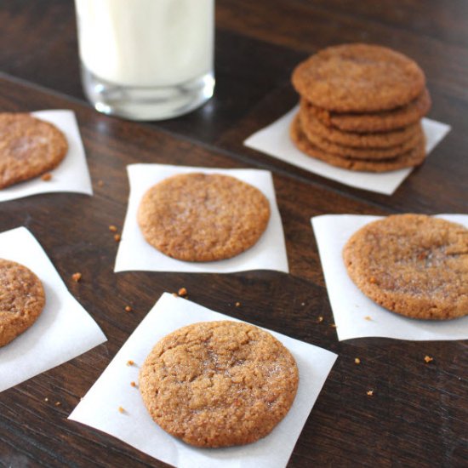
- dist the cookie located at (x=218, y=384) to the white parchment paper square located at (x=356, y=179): 178 millimetres
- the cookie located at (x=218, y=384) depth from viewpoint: 465 millimetres
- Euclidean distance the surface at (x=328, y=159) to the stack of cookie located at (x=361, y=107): 41 millimetres
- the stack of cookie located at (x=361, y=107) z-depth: 570 millimetres
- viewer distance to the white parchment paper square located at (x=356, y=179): 588 millimetres
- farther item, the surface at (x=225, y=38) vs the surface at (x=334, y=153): the surface at (x=225, y=38)
